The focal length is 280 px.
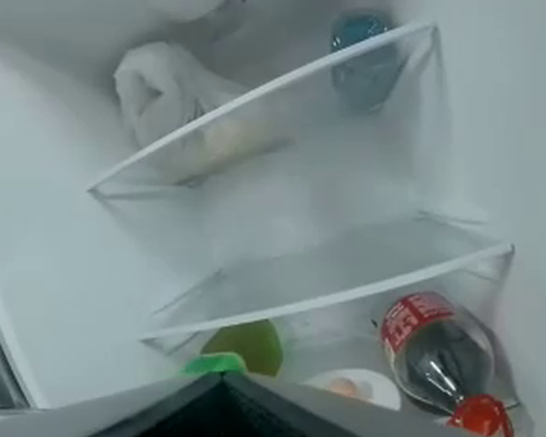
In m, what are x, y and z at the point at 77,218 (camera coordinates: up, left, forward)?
(0.003, 0.218, 0.274)

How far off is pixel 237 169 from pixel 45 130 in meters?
0.34

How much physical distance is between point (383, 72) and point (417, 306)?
0.27 m

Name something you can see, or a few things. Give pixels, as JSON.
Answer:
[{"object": "plate", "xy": [353, 385]}]

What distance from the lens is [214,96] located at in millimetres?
410

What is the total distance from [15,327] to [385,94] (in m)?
0.48

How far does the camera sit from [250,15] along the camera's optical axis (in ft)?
1.27

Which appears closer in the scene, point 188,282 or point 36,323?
point 36,323

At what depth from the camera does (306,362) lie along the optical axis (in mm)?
466

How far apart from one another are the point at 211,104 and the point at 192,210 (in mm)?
208

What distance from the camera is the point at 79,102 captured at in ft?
1.04

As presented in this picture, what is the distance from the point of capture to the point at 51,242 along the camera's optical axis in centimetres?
23.3

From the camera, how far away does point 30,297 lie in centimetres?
19.5

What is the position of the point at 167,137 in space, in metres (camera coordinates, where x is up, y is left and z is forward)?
(0.083, 0.103, 0.268)

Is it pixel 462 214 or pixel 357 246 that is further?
pixel 357 246

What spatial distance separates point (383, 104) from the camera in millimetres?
426

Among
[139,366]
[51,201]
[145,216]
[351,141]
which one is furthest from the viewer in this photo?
[351,141]

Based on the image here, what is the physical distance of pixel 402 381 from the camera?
25.9 cm
